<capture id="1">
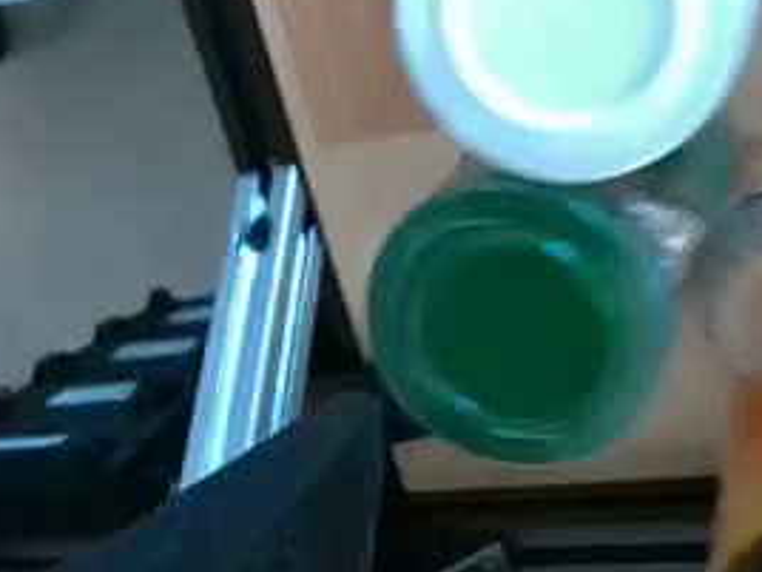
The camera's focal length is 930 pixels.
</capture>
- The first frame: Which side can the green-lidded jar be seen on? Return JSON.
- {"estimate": "right"}
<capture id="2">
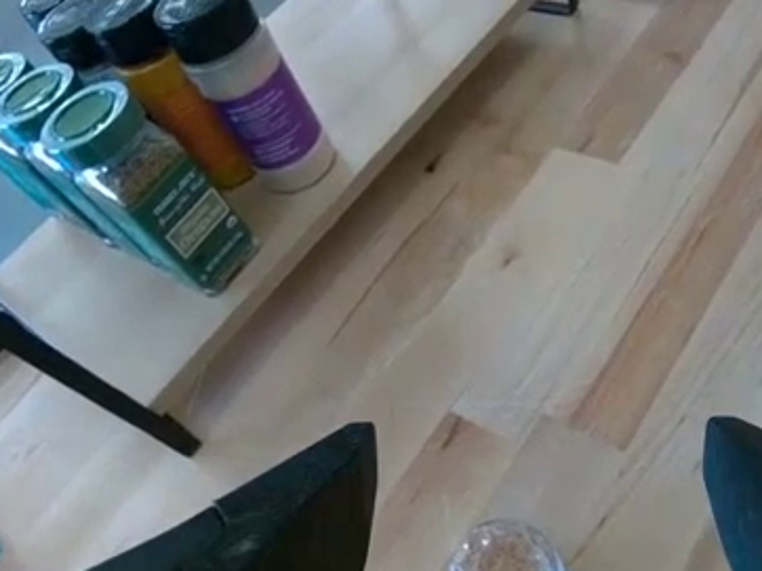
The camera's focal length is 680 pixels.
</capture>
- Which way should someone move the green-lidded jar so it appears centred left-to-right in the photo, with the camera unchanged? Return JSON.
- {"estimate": "right"}
